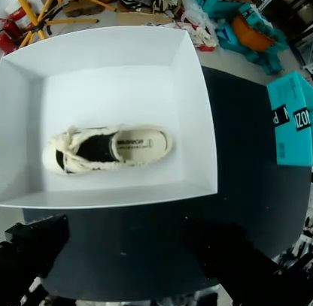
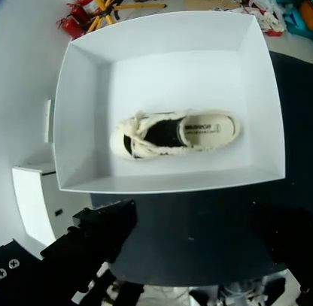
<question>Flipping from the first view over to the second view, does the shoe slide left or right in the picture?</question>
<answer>right</answer>
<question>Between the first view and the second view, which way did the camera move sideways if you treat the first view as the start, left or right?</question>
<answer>left</answer>
